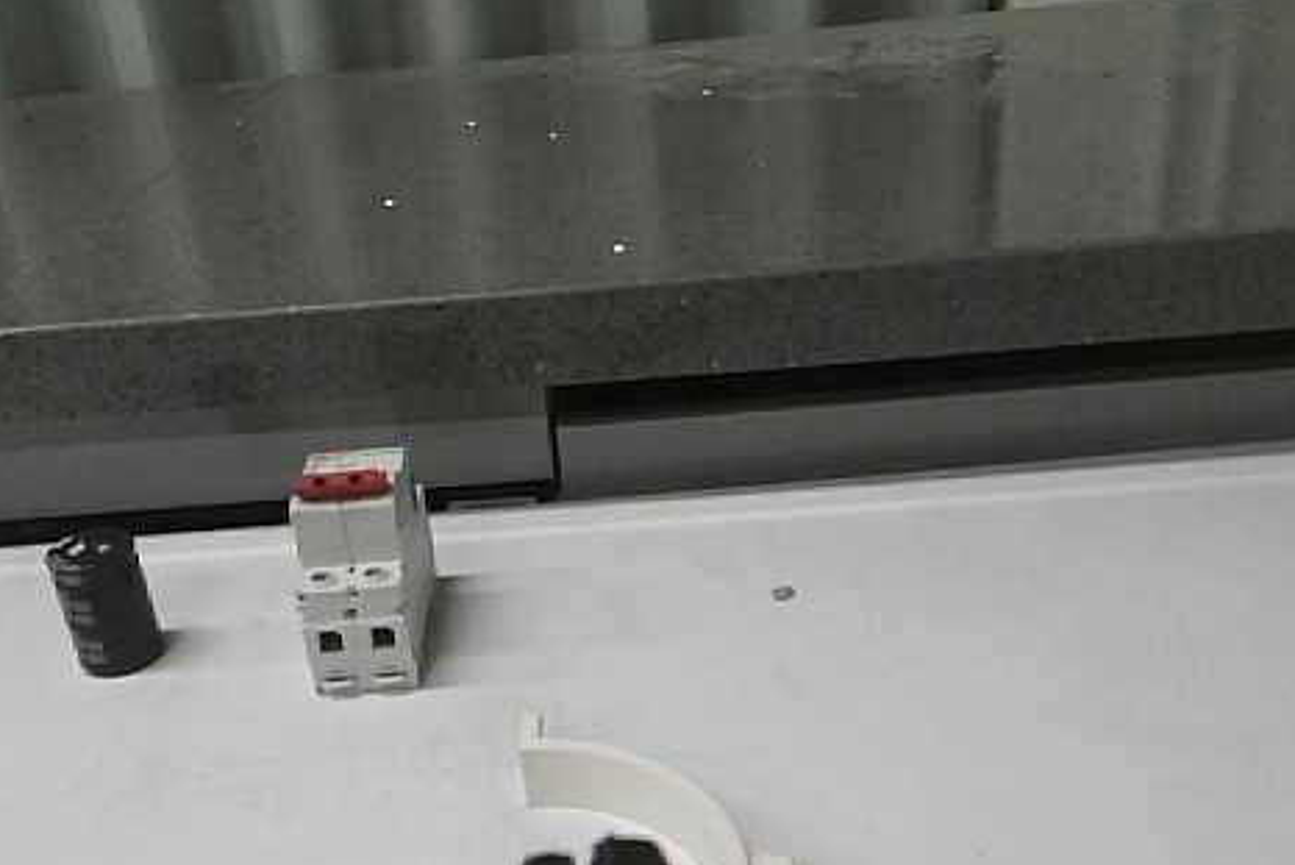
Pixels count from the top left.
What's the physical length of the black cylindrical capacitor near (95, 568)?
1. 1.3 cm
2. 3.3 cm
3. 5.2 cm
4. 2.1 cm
3.

